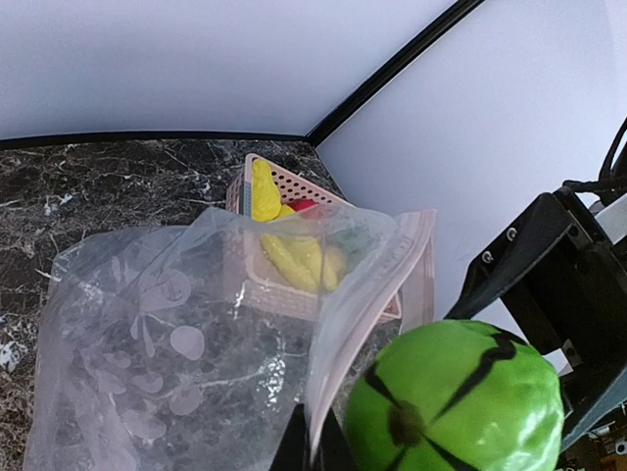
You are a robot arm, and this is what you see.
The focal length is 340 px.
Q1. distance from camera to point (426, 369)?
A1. 0.083 meters

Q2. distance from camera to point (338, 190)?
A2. 0.787 meters

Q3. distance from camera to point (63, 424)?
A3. 0.252 meters

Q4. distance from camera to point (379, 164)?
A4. 0.793 meters

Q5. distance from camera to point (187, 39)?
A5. 0.378 meters

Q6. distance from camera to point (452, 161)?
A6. 0.689 meters

